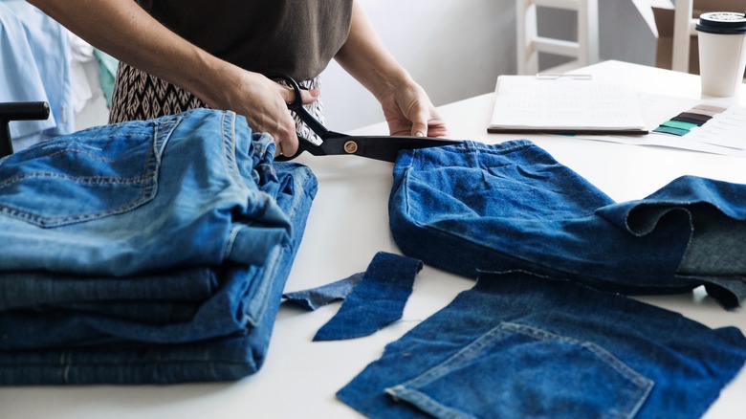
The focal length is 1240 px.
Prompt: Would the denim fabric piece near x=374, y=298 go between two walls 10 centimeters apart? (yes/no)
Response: yes

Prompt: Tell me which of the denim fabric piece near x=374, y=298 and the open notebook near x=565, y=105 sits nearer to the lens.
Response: Going with the denim fabric piece.

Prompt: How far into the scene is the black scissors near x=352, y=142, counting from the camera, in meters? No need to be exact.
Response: The depth is 1.61 meters.

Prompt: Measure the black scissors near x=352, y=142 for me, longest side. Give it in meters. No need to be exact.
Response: Roughly 0.27 meters.

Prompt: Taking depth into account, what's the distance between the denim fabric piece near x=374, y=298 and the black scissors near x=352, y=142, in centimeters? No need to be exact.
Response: About 35 centimeters, straight-line.

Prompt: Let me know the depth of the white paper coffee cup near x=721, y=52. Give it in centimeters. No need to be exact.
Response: 185 centimeters from the camera.

